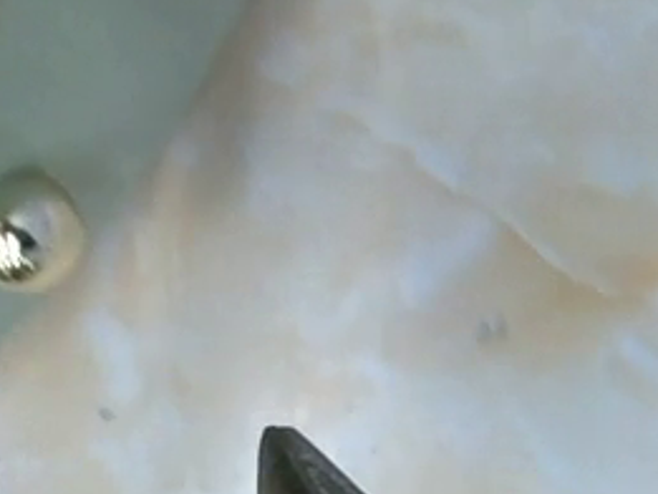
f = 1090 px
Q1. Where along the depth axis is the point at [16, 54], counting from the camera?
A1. 17.6 centimeters

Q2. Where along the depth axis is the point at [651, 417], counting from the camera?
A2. 21.3 centimeters

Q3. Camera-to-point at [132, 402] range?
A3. 26.6 centimeters

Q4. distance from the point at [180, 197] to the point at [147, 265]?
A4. 1.9 centimeters

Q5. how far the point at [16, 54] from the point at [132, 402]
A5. 11.4 centimeters

